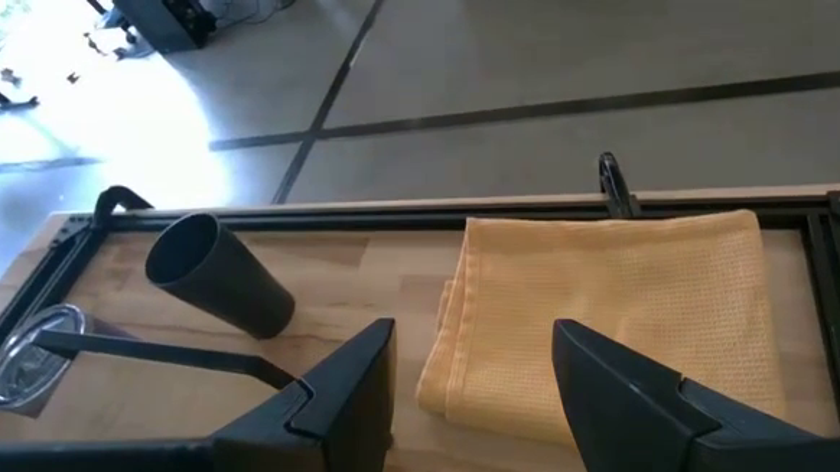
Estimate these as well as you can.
Would the gripper still be short of the small black cup after advancing 60 centimeters in the direction it points?
no
Q: lateral offset of the small black cup from the end effector's fingertips.
21.3 centimeters to the left.
